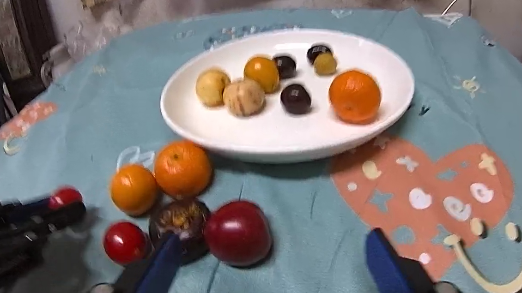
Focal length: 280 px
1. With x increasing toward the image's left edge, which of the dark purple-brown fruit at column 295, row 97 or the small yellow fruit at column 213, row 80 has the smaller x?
the dark purple-brown fruit
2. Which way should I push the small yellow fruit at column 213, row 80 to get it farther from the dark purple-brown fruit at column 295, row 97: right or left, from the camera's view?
left
